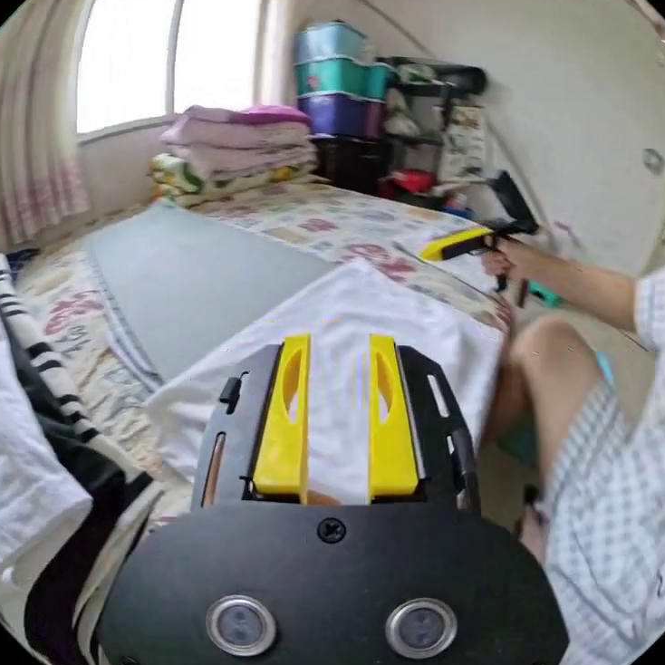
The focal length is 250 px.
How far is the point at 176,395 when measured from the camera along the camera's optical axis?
410 millimetres

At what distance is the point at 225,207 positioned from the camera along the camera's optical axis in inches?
52.98

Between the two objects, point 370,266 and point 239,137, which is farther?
point 239,137

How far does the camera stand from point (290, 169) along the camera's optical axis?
167.3 cm

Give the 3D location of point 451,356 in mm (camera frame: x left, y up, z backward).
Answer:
(-264, -53, -526)

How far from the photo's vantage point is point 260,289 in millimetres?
661

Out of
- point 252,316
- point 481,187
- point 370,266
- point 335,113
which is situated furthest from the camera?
point 481,187

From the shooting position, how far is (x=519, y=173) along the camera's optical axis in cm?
183.2

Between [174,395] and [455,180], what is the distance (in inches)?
111.81

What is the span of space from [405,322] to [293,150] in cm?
169.7

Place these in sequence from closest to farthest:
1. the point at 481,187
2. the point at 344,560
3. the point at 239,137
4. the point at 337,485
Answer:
the point at 344,560 < the point at 337,485 < the point at 239,137 < the point at 481,187

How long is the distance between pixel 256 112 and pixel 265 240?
1.17m

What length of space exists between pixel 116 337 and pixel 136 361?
13.2 centimetres

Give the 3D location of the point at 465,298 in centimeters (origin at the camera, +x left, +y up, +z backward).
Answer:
(-41.5, 10.6, -72.9)

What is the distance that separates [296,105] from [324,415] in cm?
278.0

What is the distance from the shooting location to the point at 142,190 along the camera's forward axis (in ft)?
5.14

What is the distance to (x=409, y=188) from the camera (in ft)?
7.15

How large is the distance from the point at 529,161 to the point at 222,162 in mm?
2748

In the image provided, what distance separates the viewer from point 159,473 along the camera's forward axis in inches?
12.85

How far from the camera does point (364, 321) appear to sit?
59.5cm

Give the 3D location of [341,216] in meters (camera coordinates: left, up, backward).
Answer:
(-0.044, 0.604, -1.244)

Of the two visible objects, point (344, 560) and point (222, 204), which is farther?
point (222, 204)
